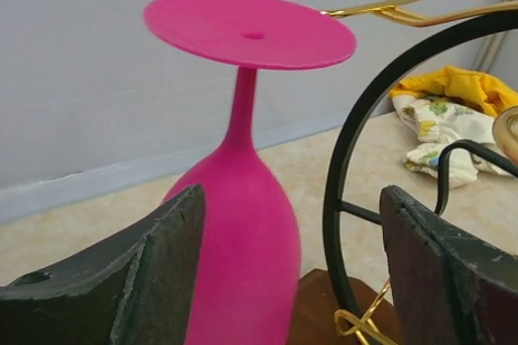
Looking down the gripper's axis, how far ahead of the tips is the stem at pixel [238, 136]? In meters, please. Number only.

0.036

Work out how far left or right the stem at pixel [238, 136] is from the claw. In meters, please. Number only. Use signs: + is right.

-0.023

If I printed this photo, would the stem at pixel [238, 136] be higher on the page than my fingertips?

yes

